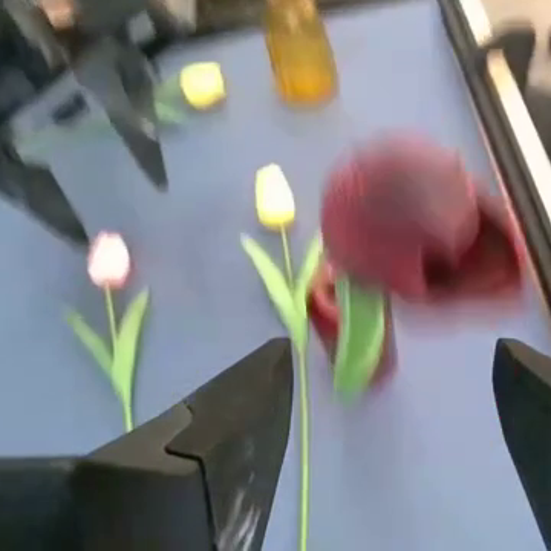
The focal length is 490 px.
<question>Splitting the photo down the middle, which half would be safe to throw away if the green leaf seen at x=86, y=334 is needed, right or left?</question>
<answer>right</answer>
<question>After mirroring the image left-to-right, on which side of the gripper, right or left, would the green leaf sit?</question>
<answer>right</answer>
